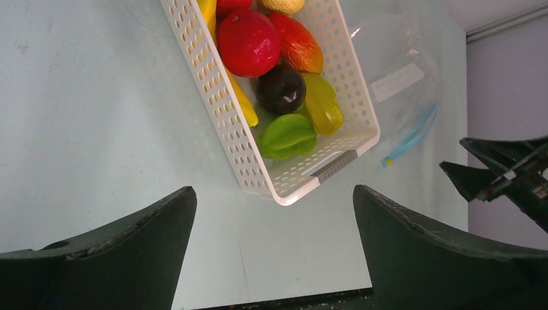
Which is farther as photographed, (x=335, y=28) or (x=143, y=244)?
(x=335, y=28)

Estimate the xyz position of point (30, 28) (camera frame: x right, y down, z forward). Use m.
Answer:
(-0.217, -0.112, 0.243)

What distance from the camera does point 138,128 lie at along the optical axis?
289 mm

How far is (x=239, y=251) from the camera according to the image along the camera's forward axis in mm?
348

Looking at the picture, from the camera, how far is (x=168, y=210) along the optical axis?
0.112 meters

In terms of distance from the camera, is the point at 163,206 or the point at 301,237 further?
the point at 301,237

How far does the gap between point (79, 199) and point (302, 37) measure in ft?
1.020

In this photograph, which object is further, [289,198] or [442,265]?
[289,198]

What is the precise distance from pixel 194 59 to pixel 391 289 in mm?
284

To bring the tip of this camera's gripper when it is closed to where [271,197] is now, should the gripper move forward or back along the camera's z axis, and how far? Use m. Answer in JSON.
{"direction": "forward", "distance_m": 0.140}

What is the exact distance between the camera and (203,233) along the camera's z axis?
0.323 metres

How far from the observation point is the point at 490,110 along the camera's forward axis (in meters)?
0.806

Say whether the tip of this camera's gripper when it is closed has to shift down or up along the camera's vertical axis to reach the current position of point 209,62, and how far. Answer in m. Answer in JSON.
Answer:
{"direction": "up", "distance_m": 0.110}

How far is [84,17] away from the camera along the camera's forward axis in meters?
0.267

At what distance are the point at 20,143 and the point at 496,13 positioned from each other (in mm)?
1077

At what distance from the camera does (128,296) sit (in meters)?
0.083

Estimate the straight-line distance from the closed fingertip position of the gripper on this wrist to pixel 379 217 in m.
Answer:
0.058

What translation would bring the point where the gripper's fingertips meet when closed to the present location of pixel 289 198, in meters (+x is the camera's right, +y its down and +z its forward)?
(0.016, 0.026, 0.143)

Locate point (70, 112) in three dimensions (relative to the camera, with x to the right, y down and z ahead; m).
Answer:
(-0.191, -0.040, 0.256)

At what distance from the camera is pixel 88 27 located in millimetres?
269

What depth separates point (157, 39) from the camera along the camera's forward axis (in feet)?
1.001

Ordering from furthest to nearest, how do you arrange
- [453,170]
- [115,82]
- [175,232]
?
[453,170], [115,82], [175,232]

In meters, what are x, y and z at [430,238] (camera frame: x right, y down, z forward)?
(0.043, 0.024, 0.078)

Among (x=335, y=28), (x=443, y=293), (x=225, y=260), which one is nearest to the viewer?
(x=443, y=293)

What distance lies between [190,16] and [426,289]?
0.285 meters

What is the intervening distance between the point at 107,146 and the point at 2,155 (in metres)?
0.075

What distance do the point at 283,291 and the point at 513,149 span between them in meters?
0.405
